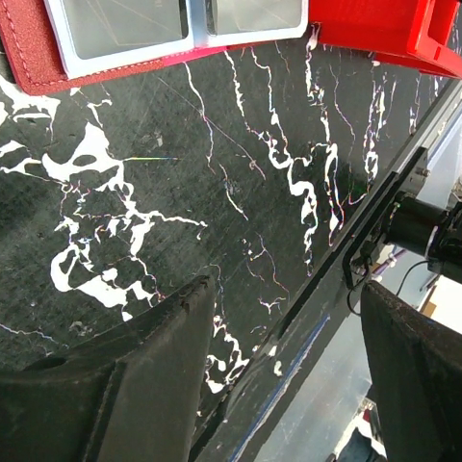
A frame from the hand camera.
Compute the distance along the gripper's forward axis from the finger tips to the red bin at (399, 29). 13.6 centimeters or so.
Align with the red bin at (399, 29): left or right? Right for the red bin at (399, 29).
